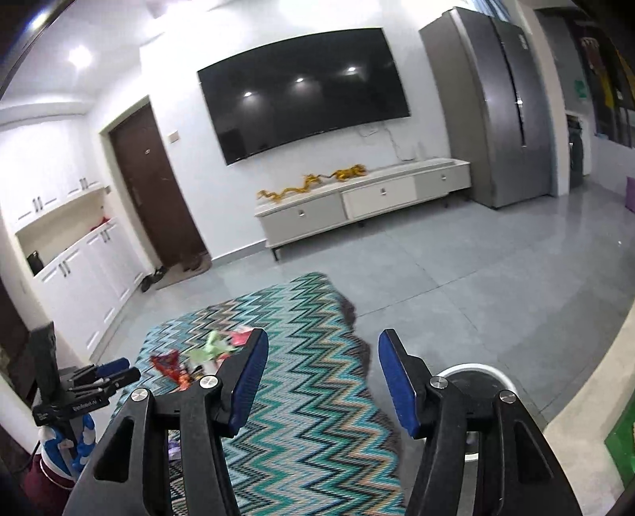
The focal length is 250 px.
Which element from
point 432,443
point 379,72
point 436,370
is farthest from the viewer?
point 379,72

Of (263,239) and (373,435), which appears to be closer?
(373,435)

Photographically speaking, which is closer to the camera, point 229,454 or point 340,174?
point 229,454

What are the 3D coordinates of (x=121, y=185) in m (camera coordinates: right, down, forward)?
(-2.309, -0.889, 2.123)

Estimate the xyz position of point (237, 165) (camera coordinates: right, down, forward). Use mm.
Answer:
(-641, -746, 1817)

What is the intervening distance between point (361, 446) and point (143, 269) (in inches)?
123.87

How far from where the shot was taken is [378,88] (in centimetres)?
159.7

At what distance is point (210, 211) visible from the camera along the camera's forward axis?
6.438 feet

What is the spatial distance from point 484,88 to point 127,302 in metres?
3.785

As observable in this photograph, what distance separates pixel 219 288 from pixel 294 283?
1386 millimetres

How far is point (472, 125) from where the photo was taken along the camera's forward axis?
147.7 centimetres

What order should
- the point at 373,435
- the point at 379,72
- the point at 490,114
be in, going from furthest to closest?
the point at 379,72, the point at 490,114, the point at 373,435

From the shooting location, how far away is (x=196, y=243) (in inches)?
102.89

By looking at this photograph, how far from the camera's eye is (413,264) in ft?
4.434

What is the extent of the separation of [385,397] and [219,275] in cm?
173.3

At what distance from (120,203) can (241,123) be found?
1.797m

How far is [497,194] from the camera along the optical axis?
60.92 inches

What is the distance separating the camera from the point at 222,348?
1.520ft

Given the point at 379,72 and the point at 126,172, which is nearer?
the point at 379,72

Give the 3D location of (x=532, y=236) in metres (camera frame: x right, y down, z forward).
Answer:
(1.459, -0.174, 1.193)

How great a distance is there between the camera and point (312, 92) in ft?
5.180

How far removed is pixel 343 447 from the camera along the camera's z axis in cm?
24.3

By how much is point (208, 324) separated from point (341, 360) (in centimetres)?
38.7
